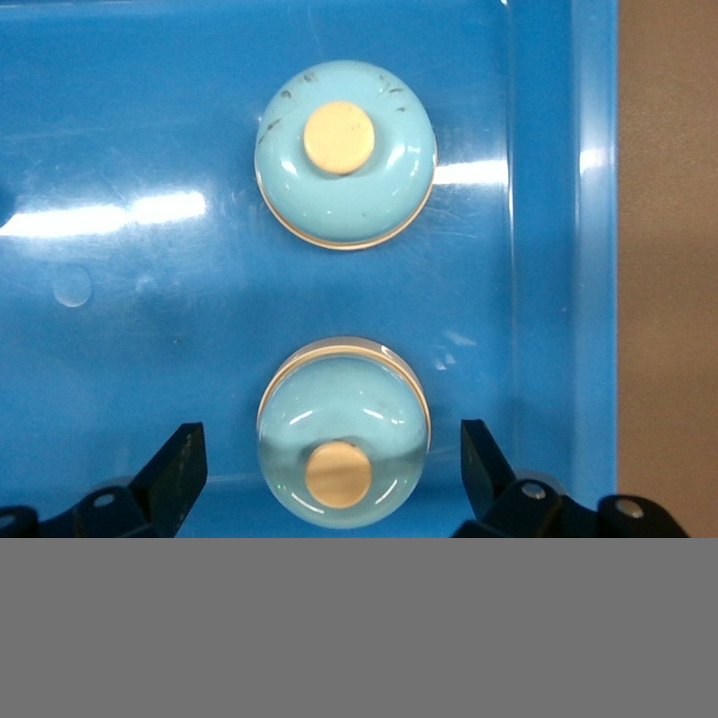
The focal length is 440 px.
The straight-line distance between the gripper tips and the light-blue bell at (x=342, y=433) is 35 mm.
